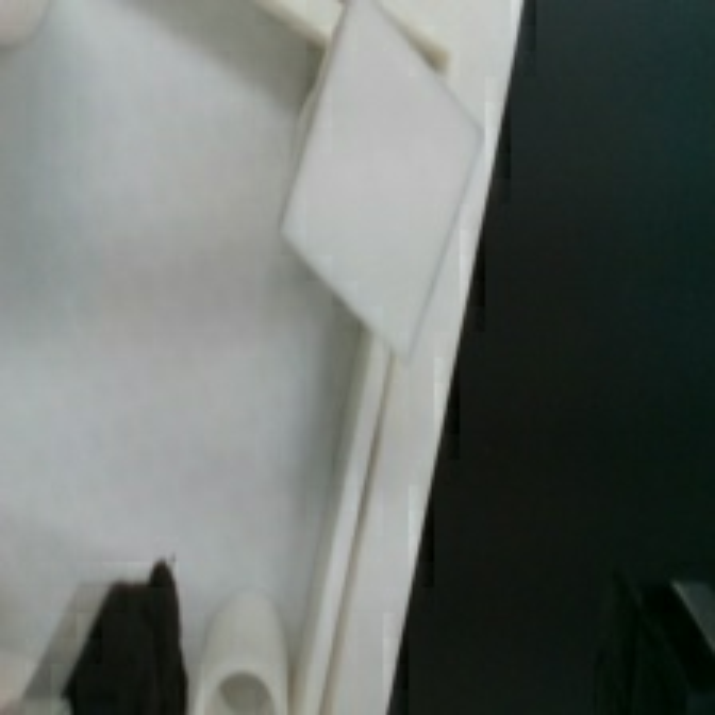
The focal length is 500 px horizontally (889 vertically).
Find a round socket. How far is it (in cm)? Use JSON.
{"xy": [240, 655], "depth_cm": 17.6}
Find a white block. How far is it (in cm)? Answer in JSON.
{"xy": [384, 193], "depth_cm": 10.0}
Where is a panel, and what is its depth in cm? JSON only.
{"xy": [161, 384], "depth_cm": 18.6}
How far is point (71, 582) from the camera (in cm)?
18.9
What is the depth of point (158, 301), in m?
0.182
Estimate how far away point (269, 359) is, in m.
0.191
